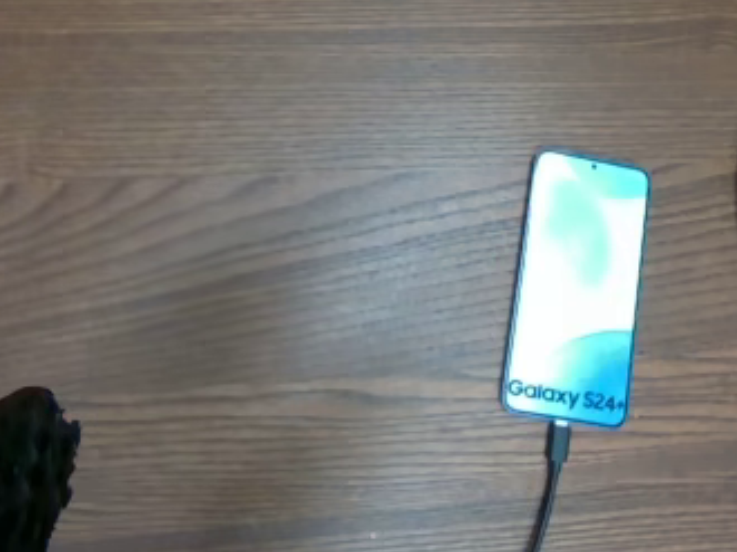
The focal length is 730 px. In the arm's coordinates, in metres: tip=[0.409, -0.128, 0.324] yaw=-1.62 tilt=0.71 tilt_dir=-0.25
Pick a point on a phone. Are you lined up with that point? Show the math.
Phone: pixel (586, 217)
Where the gripper would land, going straight down: (321, 364)
Gap right in the picture ≈ 0.158 m
Gap up in the picture ≈ 0.088 m
Picture right, in the arm's axes = (cos(yaw), sin(yaw)) = (cos(-1.62), sin(-1.62)) = (-0.049, -0.999)
Picture up, in the arm's axes = (-sin(yaw), cos(yaw)) = (0.999, -0.049)
Move = gap right × picture right + gap up × picture up = 0.158 × (-0.049, -0.999) + 0.088 × (0.999, -0.049) = (0.080, -0.162) m
Target = tip + move = (0.409, -0.128) + (0.080, -0.162) = (0.489, -0.290) m
Distance to move = √(0.080² + (-0.162)²) = 0.181 m
Lined up (within 0.02 m)? 0.181 ≥ 0.02, so no
